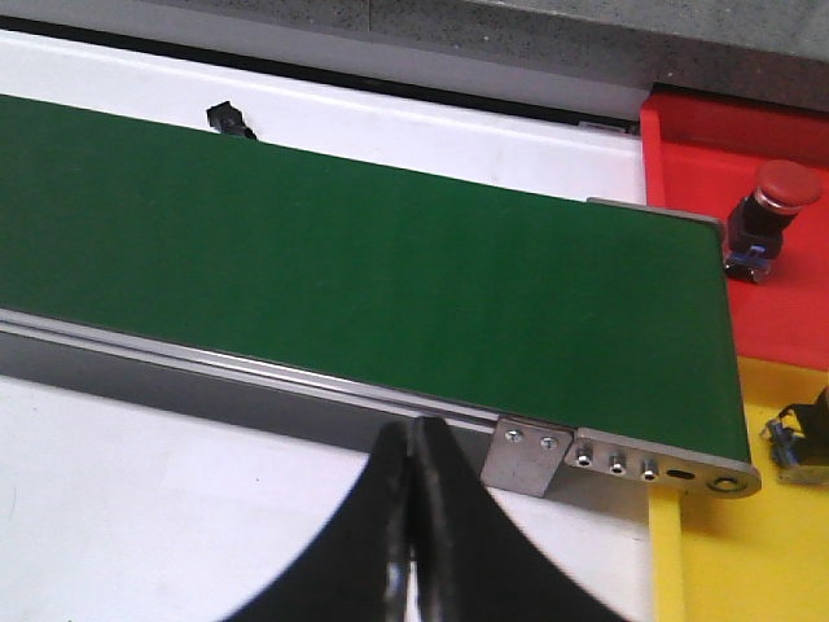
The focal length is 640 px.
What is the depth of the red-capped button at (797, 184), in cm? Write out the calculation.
Real size ≈ 3.5 cm
Edges: (758, 184), (820, 184)
Size in the image = 820 - 758 = 62 px
Distance from the camera = focal length × real size / size in the image = 640 × 3.5 / 62 = 36.1 cm
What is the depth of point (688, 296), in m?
0.327
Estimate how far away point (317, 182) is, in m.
0.365
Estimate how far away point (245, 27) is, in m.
0.525
